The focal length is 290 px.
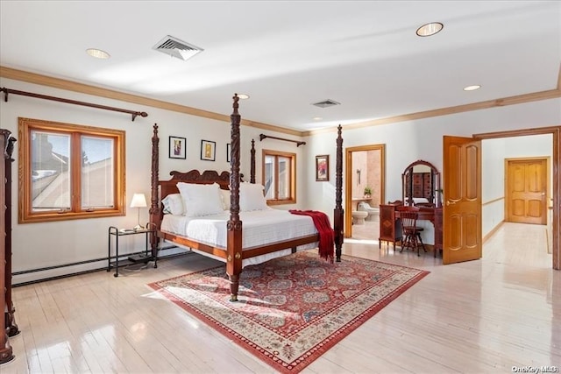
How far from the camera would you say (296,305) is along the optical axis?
2936mm

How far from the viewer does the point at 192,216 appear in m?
4.23

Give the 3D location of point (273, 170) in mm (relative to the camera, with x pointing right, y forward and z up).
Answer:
(-179, 6883, 400)

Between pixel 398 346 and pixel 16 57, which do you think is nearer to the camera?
pixel 398 346

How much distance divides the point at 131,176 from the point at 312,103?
10.3 ft

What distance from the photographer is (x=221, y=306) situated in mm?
2920

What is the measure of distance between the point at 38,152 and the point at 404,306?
15.6 feet

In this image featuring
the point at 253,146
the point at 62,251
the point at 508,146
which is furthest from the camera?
the point at 508,146

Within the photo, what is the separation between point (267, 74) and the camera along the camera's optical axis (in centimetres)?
353

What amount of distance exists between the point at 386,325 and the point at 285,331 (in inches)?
35.6

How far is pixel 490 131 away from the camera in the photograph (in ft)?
15.3

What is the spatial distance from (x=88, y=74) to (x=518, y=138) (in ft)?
34.0

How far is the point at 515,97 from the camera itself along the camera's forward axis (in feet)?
14.4

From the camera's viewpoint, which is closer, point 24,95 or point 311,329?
point 311,329

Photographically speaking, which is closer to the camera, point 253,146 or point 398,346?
point 398,346

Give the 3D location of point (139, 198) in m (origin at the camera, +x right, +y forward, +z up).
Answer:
(-2.10, 4.27, -0.17)

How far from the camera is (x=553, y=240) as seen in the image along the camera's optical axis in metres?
4.20

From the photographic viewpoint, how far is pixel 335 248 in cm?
486

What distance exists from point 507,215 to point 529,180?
1189mm

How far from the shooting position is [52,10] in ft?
7.34

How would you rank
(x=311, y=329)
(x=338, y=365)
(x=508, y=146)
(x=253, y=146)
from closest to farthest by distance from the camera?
(x=338, y=365) < (x=311, y=329) < (x=253, y=146) < (x=508, y=146)

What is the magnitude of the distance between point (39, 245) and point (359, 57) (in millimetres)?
4452

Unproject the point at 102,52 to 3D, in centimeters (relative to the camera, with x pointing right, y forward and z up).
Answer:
(-187, 301, 141)
